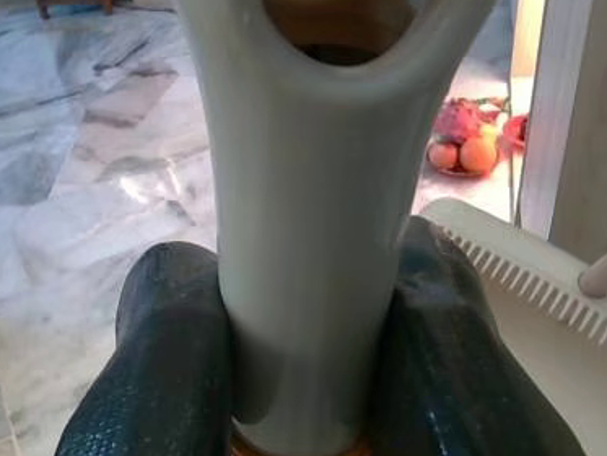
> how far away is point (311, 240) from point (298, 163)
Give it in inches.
0.4 inches
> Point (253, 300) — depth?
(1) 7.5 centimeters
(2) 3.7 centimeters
1
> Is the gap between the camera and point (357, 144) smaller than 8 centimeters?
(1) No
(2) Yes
2
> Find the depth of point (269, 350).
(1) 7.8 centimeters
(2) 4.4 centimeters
1
